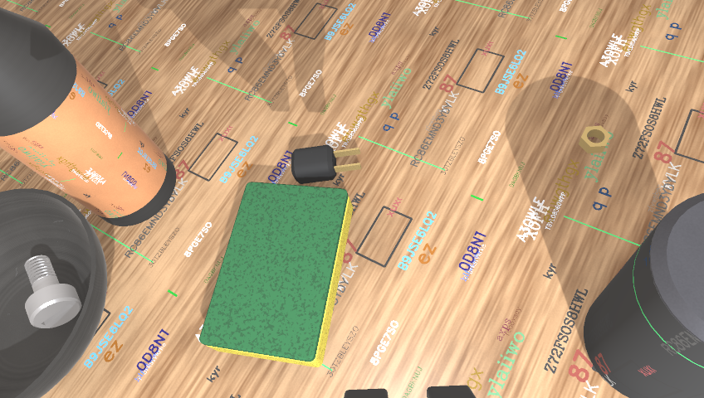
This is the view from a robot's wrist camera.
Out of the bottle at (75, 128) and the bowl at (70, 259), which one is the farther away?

bowl

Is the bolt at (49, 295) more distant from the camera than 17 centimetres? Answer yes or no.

yes

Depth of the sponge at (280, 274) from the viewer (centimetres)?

31.3

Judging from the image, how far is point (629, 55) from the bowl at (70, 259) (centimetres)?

43.1

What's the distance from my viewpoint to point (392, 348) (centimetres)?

30.5

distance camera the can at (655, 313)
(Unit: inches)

7.4

